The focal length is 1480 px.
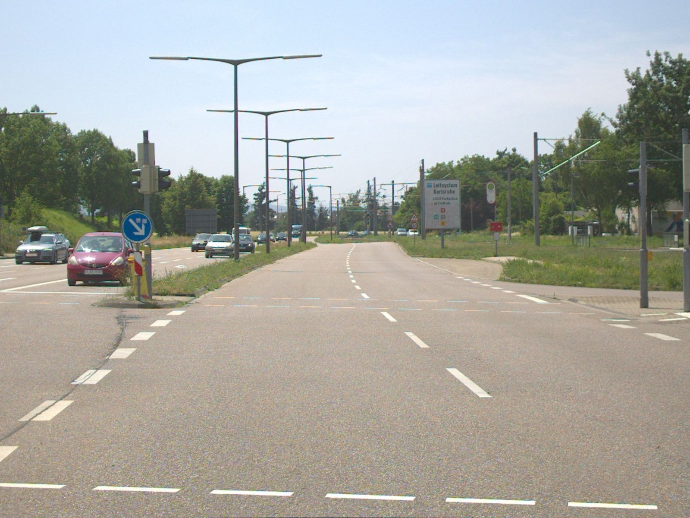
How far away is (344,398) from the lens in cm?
1365

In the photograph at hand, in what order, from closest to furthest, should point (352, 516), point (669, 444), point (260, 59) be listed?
1. point (352, 516)
2. point (669, 444)
3. point (260, 59)

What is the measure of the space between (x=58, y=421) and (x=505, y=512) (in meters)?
4.92

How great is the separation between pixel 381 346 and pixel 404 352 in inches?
41.6

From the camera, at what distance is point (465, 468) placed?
9.73 meters

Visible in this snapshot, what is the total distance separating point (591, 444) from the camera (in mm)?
10835

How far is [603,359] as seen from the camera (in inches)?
718

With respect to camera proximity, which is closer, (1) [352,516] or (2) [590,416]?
(1) [352,516]

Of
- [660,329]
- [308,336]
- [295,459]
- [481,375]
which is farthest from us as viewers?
[660,329]

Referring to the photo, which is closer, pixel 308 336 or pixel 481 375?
pixel 481 375

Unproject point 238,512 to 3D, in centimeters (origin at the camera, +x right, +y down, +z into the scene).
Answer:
(-58, 137, 804)

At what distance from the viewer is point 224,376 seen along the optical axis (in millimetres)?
15812

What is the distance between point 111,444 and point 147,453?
24.5 inches

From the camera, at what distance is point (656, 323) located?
2610 cm

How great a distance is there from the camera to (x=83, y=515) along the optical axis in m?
7.96

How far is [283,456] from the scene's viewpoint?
10.1 metres

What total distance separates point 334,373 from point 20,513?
815cm

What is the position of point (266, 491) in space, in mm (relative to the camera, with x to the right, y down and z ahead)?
(-464, 1374, 8780)

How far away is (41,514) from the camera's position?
26.4 ft

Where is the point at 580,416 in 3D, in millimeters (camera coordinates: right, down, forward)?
(1967, 1303, 12364)

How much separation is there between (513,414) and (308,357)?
19.5 feet

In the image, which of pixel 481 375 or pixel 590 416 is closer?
pixel 590 416

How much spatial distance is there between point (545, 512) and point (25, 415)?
5696 mm
